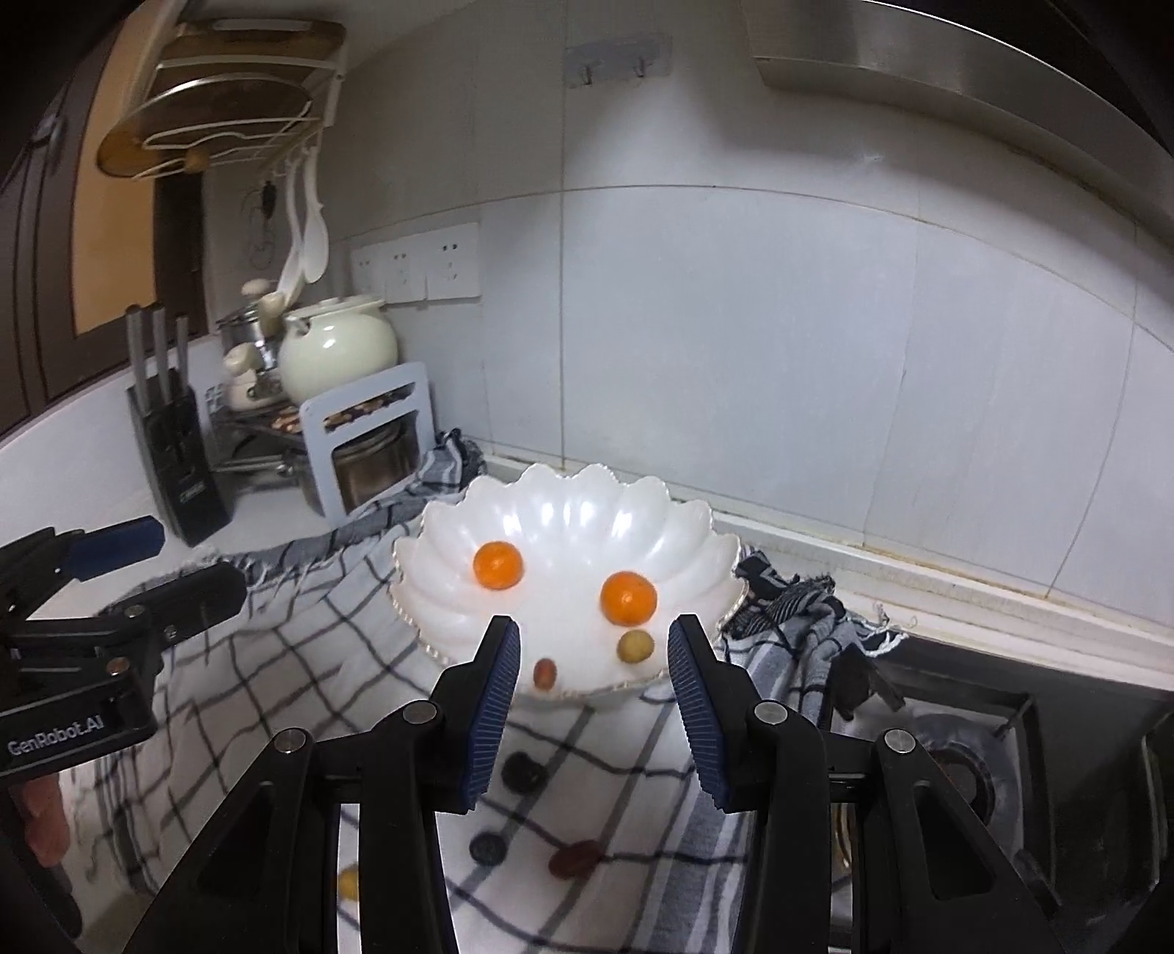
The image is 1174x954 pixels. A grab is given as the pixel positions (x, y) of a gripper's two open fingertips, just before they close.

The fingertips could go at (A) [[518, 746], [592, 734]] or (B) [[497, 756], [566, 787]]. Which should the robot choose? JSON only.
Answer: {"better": "B", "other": "misses"}

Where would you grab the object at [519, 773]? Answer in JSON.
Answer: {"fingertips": [[486, 785], [564, 771]]}

